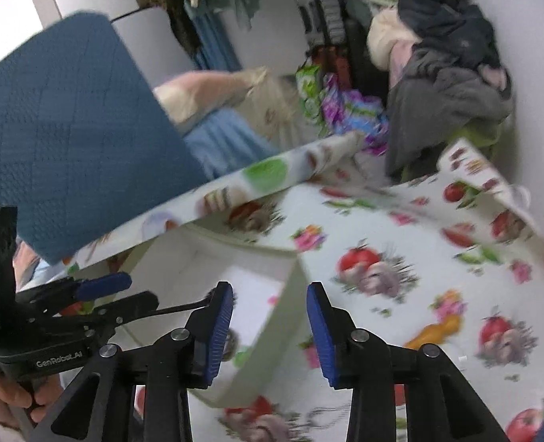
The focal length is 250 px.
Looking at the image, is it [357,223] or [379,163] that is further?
[379,163]

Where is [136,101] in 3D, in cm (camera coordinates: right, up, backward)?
(-23.8, 21.4, -34.9)

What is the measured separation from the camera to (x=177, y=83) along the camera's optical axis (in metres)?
0.473

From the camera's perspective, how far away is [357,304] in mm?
299

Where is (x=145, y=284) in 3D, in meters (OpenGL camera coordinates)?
(-0.208, -0.105, -0.355)

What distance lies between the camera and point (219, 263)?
408 mm

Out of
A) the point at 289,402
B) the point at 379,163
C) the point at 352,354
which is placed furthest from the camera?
the point at 379,163

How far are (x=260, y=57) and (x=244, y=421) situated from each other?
8.502 ft

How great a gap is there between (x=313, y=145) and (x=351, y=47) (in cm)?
105.1

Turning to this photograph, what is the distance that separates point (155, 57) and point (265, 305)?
2.395m

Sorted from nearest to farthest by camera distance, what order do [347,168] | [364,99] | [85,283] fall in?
[85,283], [347,168], [364,99]

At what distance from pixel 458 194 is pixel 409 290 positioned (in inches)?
14.30

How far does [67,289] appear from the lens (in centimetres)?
15.1

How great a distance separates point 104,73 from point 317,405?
1.904 feet

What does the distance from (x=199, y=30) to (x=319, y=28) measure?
4.489ft

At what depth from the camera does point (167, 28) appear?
5.496 ft

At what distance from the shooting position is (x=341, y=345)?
0.240 feet

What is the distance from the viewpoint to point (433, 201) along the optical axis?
1.744ft

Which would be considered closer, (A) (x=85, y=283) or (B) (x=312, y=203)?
(A) (x=85, y=283)

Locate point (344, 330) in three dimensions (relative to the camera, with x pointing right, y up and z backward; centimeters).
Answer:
(2.7, -4.1, -8.2)

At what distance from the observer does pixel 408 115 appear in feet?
1.903

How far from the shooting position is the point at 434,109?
46.8 cm

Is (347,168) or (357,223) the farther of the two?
(347,168)
